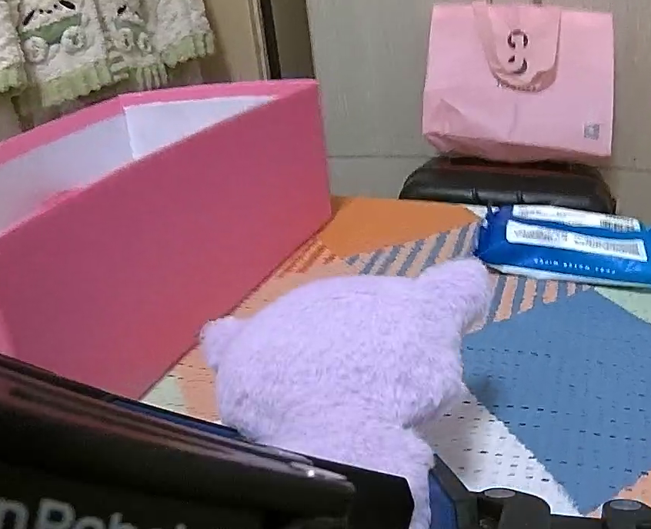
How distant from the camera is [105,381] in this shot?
248 mm

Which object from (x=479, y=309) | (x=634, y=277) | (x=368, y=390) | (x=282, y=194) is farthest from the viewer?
(x=282, y=194)

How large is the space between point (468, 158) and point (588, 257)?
70.2 cm

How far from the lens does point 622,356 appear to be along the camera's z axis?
0.258 metres

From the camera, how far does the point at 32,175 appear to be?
0.413m

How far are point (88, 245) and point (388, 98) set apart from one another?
938mm

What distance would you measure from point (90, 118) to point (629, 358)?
0.448m

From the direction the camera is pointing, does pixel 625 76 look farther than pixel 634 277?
Yes

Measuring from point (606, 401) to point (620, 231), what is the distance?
0.516 ft

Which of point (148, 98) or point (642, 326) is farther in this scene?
point (148, 98)

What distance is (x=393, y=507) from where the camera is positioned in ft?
0.352

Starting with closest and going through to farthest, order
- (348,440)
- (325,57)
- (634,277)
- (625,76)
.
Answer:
1. (348,440)
2. (634,277)
3. (625,76)
4. (325,57)

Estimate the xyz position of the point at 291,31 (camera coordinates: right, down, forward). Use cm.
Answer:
(-7.8, -53.7, 124.1)

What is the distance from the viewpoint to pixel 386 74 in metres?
1.066

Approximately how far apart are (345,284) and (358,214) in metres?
0.290

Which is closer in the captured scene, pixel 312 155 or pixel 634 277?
pixel 634 277

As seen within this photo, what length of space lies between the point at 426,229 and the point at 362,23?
2.480ft

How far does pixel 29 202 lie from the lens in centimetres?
41.3

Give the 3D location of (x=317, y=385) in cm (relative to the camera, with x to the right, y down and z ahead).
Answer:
(-0.2, 3.1, 14.3)

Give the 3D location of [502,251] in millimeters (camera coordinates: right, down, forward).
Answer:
(108, -10, 339)

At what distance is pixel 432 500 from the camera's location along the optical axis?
4.63 inches

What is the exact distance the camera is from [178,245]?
0.289 metres

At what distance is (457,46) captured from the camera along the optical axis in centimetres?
91.6
